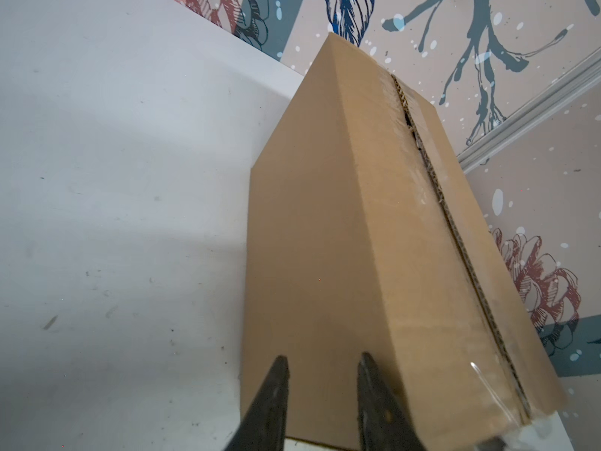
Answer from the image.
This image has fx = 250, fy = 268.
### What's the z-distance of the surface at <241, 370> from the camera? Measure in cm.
21.0 centimeters.

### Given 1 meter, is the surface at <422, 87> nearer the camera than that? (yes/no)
Yes.

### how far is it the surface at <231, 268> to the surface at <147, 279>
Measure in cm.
6.5 centimeters.

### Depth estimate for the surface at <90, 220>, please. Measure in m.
0.208 meters.

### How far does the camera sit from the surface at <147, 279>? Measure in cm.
20.9 centimeters.

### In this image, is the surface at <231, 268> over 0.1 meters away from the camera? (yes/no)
Yes.

